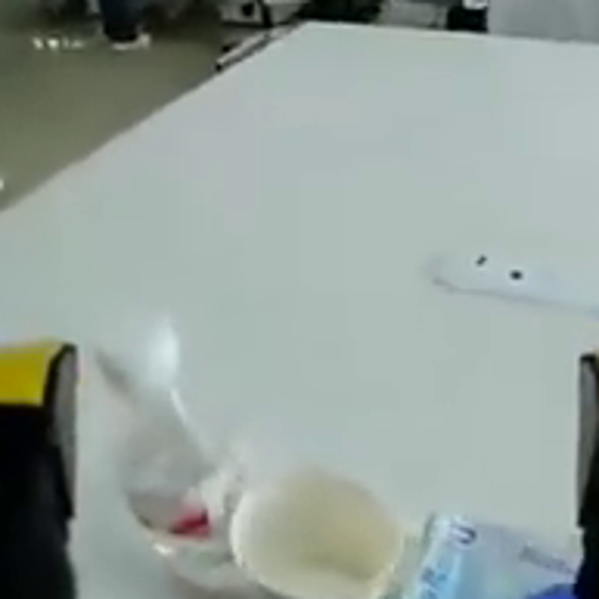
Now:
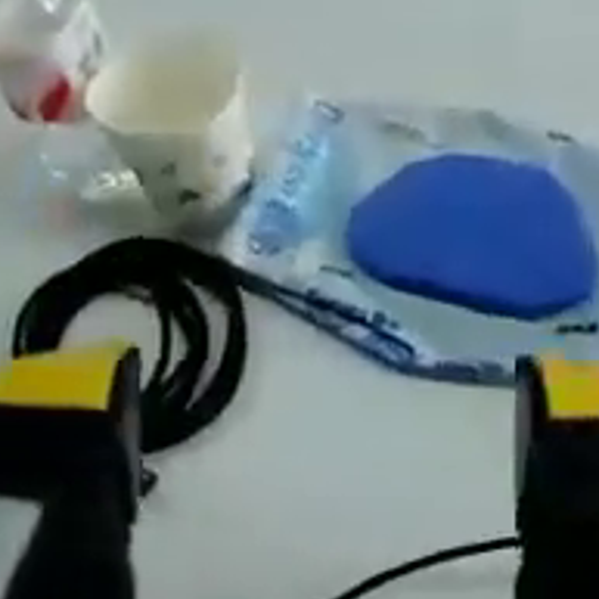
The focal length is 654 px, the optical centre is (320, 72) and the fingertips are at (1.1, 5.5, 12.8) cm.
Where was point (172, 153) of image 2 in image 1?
out of view
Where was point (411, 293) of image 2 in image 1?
out of view
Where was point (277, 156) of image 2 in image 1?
[411, 585]
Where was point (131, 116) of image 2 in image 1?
[278, 571]
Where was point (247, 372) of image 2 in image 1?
out of view
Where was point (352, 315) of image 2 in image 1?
out of view
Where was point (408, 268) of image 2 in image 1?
out of view
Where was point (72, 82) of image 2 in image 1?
[211, 515]
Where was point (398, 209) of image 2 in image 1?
out of view
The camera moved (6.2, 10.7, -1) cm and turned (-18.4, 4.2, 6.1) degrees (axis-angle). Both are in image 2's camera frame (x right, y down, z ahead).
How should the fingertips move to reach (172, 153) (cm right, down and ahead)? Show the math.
Same point in image 1: out of view, so can't triangulate
Estimated depth ≈ 26.1 cm
Right of the camera ≈ -6.1 cm
Down from the camera ≈ 3.3 cm
From the fingertips = (right, down, depth) - fingertips = (-6.1, 3.3, 26.1) - (1.1, 5.5, 12.8) = (-7.2, -2.2, 13.3) cm
If I closed now, would that point be between the fingertips? no
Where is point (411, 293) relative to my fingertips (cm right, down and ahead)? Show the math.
Same point in image 1: out of view, so can't triangulate
Estimated depth ≈ 26.3 cm
Right of the camera ≈ 3.8 cm
Down from the camera ≈ 9.3 cm
From the fingertips = (right, down, depth) - fingertips = (3.8, 9.3, 26.3) - (1.1, 5.5, 12.8) = (2.7, 3.8, 13.5) cm
If I closed now, would that point be between the fingertips? no
